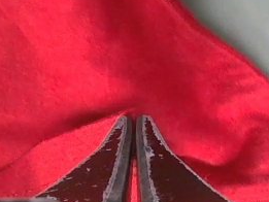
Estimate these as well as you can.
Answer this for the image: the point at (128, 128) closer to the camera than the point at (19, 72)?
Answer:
yes
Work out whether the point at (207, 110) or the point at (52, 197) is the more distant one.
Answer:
That would be the point at (207, 110).
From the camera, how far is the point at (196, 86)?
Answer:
It's 16.0 cm away.
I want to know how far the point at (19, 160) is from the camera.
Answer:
It's about 18.3 cm away.
